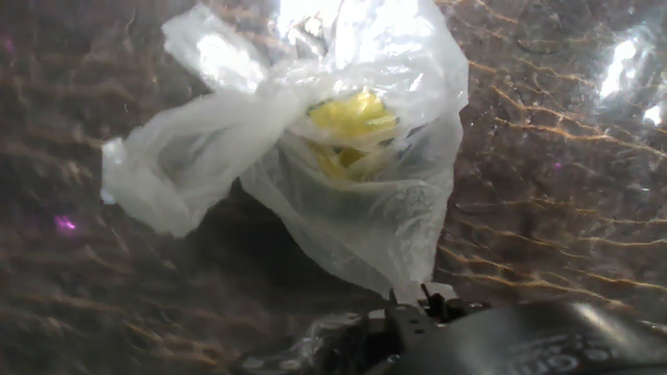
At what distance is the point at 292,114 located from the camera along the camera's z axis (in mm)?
296

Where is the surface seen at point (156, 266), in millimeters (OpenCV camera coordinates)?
(-166, 68, 428)

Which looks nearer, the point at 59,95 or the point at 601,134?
the point at 59,95

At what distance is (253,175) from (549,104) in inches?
10.45

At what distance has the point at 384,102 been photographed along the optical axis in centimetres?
29.8

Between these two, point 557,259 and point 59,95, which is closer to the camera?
point 59,95

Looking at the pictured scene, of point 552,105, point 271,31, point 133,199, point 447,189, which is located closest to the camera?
point 133,199

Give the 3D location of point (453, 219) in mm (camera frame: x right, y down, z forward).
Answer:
(104, 26, 433)

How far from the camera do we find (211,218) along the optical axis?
41.8 cm

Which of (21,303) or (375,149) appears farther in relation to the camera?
(21,303)

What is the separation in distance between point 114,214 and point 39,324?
13.5cm

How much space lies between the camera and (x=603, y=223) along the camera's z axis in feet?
1.454

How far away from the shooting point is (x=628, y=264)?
457 mm

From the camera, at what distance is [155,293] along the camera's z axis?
43.5 centimetres

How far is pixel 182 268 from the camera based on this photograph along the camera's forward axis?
1.410ft

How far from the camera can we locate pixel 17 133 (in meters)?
0.385

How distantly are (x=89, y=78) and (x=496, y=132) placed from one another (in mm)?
340

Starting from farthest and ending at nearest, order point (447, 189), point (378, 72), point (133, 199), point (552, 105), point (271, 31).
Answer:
1. point (552, 105)
2. point (271, 31)
3. point (447, 189)
4. point (378, 72)
5. point (133, 199)

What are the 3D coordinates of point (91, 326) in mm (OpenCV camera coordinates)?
(-231, 126, 440)

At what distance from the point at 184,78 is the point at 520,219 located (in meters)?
0.319

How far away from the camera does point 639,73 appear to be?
406 millimetres

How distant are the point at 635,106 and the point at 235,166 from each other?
359 millimetres

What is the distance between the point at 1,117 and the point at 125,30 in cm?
12.5
